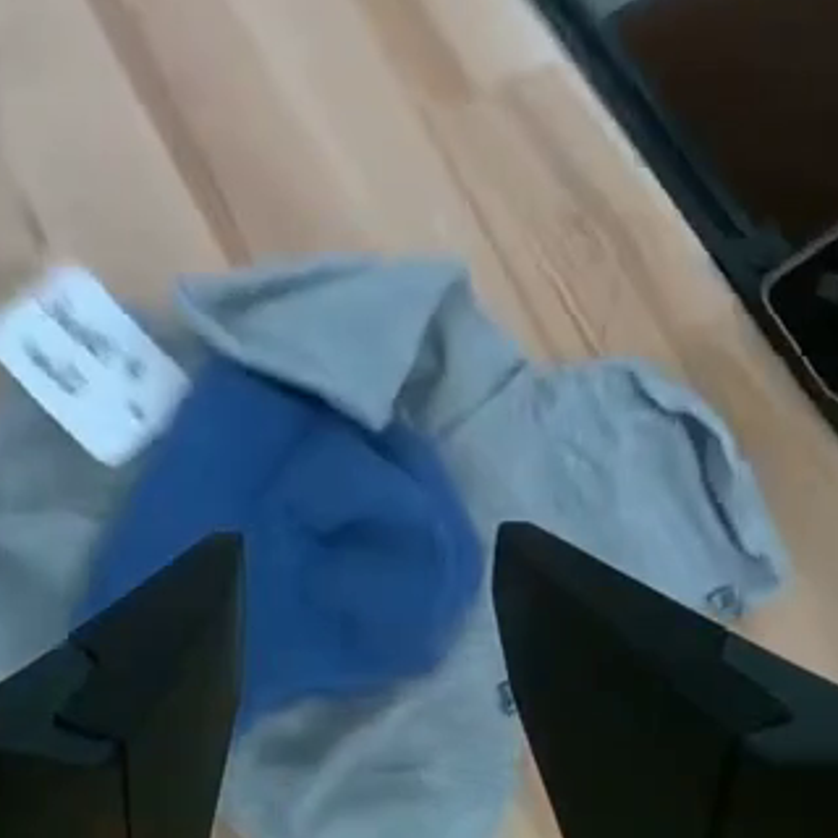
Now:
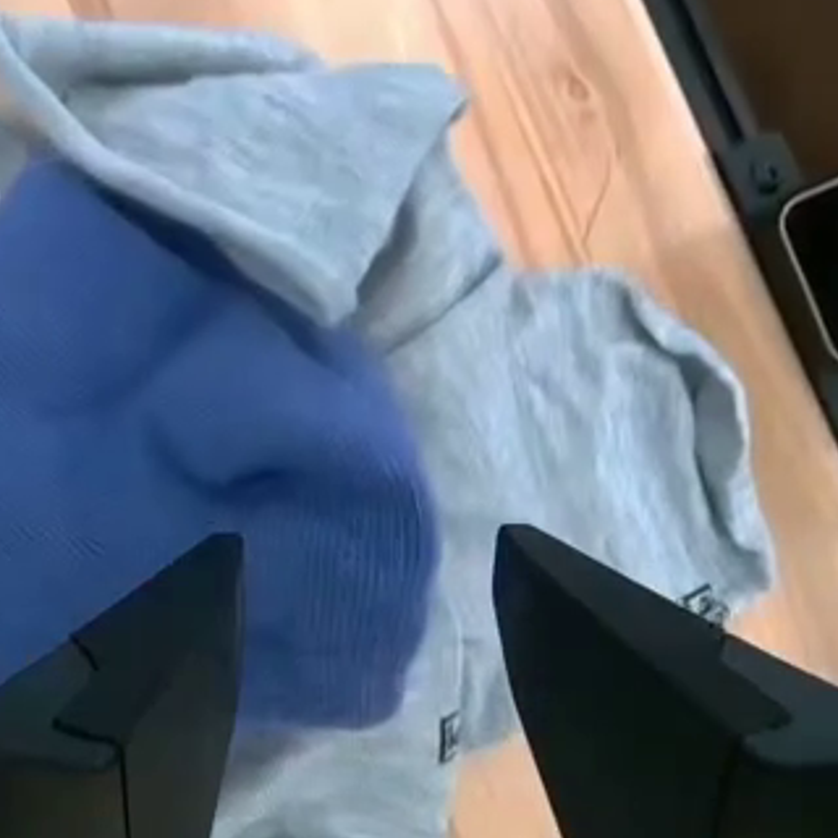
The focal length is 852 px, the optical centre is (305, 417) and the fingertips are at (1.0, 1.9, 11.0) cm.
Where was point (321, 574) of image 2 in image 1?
[387, 582]
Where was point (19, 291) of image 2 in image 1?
[204, 436]
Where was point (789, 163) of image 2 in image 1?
[781, 246]
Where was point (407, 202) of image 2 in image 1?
[436, 343]
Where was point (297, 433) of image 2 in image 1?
[371, 498]
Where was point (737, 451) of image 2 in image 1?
[730, 482]
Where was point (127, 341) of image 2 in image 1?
[265, 456]
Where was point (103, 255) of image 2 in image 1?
[249, 407]
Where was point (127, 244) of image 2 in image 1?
[263, 398]
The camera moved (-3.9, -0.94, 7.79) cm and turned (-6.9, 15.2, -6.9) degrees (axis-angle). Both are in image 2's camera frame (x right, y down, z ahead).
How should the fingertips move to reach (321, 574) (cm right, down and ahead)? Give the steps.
In image 1: (387, 582)
Lens distortion: small
Without the rotation = (387, 582) rotated by (6.9, -15.2, 6.9) degrees = (146, 473)
Shift in x = 146 - 321 = -175 px
Pixels from centre = 146 - 305 = -159 px
Depth = (focal length * move right - pixels from centre * move ahead) / shift = (852 * (-3.9) - (-159) * 7.79) / (-175) = (-3322.8 - (-1238.61)) / (-175) = -2084.19 / (-175) = 11.9 cm
Right of the camera = (x - centre x) * depth / focal length = (321 - 305) * 11.9 / 852 = 0.2 cm
Down from the camera = (y - centre y) * depth / focal length = (574 - 417) * 11.9 / 852 = 2.2 cm
Offset = (right, down, depth) - fingertips = (0.2, 2.2, 11.9) - (1.0, 1.9, 11.0) = (-0.8, 0.3, 0.9) cm
Is that point where the fingertips would close? maybe
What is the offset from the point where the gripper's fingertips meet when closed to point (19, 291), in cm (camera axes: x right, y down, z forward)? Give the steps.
In image 1: (204, 436)
Lens distortion: small
Without the rotation = (204, 436) rotated by (6.9, -15.2, 6.9) degrees = (-35, 303)
Shift in x = -35 - 19 = -54 px
Pixels from centre = -35 - 305 = -340 px
Depth = (focal length * move right - pixels from centre * move ahead) / shift = (852 * (-3.9) - (-340) * 7.79) / (-54) = (-3322.8 - (-2648.6)) / (-54) = -674.2 / (-54) = 12.5 cm
Right of the camera = (x - centre x) * depth / focal length = (19 - 305) * 12.5 / 852 = -4.2 cm
Down from the camera = (y - centre y) * depth / focal length = (291 - 417) * 12.5 / 852 = -1.8 cm
Offset = (right, down, depth) - fingertips = (-4.2, -1.8, 12.5) - (1.0, 1.9, 11.0) = (-5.2, -3.7, 1.5) cm
Is that point where the fingertips would close? no
